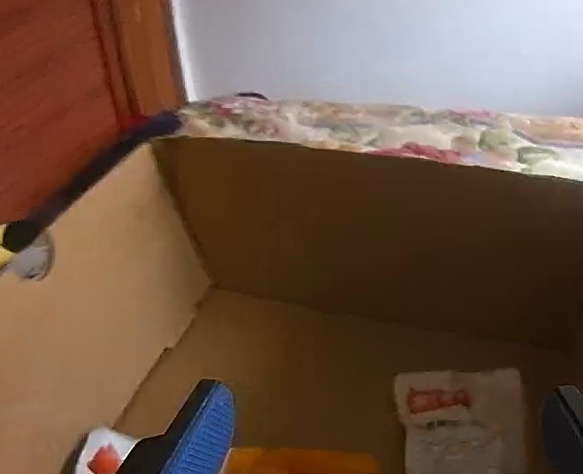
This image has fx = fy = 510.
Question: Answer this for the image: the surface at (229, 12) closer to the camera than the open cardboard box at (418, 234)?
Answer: nope

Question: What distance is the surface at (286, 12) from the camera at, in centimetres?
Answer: About 196.0 cm from the camera.

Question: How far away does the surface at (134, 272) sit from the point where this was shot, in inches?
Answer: I'd estimate 12.9 in.

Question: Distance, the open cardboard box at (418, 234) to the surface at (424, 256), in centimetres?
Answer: 1.6 cm or so.

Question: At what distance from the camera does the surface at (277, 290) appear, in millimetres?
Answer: Looks like 370 mm.

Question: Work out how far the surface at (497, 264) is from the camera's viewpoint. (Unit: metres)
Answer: The depth is 0.279 m.

